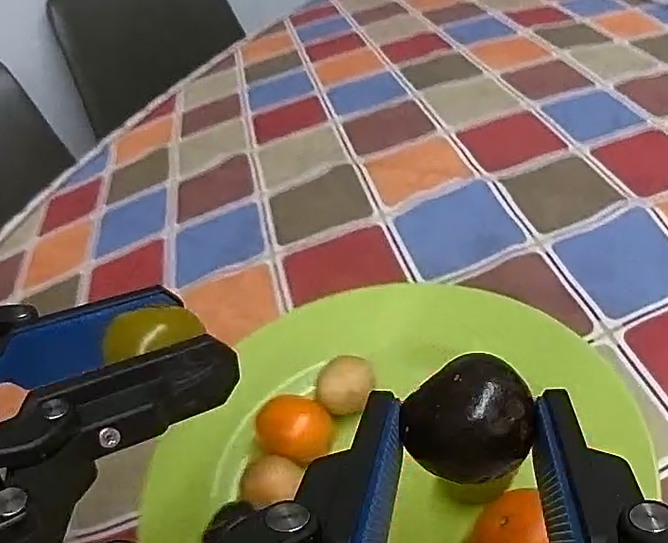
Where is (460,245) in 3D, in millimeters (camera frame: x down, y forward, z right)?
(-15, 340, 75)

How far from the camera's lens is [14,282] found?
1.486 ft

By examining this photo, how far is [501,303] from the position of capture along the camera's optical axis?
0.896ft

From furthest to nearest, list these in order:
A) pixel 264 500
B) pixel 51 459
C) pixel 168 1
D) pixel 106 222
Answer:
pixel 168 1, pixel 106 222, pixel 264 500, pixel 51 459

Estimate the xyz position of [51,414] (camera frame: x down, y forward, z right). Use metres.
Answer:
(0.029, 0.108, -0.060)

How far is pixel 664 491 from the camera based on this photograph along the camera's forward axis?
7.85 inches

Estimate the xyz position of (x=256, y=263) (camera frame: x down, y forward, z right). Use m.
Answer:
(-0.005, 0.378, -0.051)

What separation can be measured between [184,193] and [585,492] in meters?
0.43

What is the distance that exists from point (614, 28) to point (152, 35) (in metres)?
0.86

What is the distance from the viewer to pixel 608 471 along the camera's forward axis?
89 millimetres

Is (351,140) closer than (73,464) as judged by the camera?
No

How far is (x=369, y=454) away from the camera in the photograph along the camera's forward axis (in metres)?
0.10

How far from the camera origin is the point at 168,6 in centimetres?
105.8

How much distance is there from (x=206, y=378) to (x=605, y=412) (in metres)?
0.16

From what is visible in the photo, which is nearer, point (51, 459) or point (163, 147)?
point (51, 459)

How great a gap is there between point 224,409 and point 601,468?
0.21 meters

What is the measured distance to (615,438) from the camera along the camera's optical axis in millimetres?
206

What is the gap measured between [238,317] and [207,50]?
93.4cm

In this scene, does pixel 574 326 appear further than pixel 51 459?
Yes

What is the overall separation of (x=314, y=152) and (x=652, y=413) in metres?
0.33

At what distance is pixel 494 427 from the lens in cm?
11.4

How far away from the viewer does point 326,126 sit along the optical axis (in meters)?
0.49

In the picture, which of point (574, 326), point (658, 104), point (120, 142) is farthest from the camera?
point (120, 142)
